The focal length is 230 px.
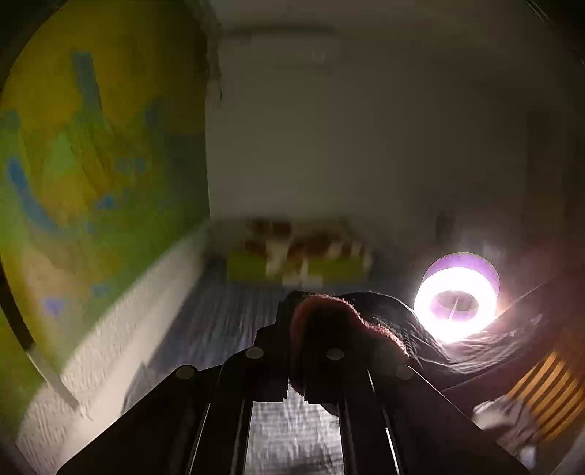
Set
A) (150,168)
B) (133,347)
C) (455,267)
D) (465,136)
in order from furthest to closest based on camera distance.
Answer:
1. (465,136)
2. (150,168)
3. (133,347)
4. (455,267)

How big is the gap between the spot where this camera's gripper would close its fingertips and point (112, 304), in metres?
0.740

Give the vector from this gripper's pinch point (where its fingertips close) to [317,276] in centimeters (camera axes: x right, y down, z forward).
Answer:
(14.1, 15.0, 124.2)

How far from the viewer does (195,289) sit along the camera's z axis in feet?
4.354

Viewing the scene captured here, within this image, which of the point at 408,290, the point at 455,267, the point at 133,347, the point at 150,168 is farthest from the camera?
the point at 408,290

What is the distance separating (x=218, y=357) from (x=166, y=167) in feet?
3.007

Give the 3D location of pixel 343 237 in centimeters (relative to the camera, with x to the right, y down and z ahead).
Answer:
(30.8, -5.9, 141.9)

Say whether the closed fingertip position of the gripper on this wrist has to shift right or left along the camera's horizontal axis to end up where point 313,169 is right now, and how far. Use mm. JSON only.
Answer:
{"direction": "right", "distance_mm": 135}

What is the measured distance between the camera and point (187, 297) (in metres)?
1.227

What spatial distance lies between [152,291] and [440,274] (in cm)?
107.8

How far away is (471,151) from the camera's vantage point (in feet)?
4.861

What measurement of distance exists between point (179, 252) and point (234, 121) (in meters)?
1.048

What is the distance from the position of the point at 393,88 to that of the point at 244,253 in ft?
5.661

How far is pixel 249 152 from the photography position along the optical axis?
1.546m

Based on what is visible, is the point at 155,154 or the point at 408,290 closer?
the point at 155,154

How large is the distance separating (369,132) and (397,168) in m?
0.373

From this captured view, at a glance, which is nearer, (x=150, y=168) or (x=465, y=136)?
(x=150, y=168)

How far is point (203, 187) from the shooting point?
4.880 ft

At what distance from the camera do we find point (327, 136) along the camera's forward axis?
151.0cm

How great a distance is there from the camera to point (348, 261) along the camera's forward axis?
4.479 ft

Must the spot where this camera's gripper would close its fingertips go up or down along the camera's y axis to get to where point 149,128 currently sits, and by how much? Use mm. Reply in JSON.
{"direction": "up", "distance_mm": 548}

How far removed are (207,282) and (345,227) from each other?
107.5 centimetres

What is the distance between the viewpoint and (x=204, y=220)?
1.531m

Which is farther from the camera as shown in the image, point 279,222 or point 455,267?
point 279,222

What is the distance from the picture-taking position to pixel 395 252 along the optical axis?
158.7 centimetres

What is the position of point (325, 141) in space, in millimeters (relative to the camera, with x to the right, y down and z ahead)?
(224, -780, 1528)

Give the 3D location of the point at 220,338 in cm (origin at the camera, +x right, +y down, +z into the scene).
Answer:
(-34.3, 42.0, 92.6)
